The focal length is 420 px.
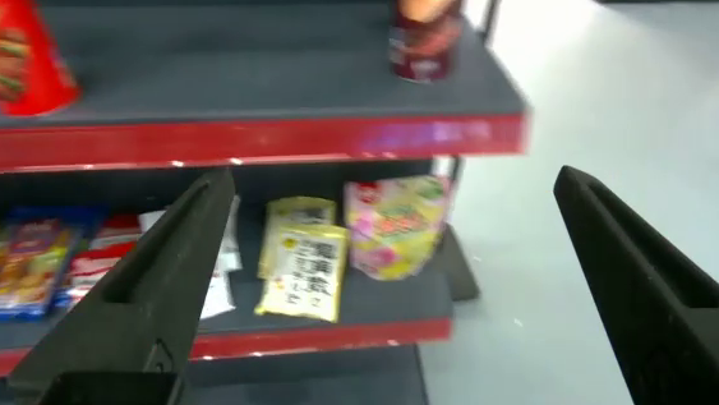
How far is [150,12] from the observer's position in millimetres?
585

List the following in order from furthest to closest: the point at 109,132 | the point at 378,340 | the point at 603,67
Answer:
the point at 603,67, the point at 378,340, the point at 109,132

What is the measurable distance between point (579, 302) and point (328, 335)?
1069mm

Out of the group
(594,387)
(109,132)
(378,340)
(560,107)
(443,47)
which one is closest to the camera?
(109,132)

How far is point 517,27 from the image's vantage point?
9.407 feet

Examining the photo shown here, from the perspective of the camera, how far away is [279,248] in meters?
0.798

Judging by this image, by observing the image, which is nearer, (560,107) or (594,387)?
(594,387)

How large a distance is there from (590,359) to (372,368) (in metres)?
0.701

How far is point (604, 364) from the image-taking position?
1.290 metres

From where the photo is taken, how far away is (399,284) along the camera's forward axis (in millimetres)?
804

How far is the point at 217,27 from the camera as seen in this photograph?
21.70 inches

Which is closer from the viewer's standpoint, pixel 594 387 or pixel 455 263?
pixel 594 387

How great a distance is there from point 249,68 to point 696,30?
376.1cm

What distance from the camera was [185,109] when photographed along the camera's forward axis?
399 mm

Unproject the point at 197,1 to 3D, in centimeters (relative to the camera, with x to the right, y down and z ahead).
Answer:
(-23.4, -29.0, 60.0)

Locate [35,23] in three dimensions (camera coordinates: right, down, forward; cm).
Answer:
(-27.5, -15.2, 35.2)

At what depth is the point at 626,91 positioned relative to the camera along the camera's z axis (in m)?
2.383

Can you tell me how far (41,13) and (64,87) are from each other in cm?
27.2

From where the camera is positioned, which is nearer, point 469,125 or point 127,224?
point 469,125

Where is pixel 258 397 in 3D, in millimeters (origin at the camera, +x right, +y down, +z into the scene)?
(-252, 488, 1059)

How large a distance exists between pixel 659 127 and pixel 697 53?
1.066m

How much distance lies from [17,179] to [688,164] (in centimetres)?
254.2

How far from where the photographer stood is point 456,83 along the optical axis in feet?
1.498
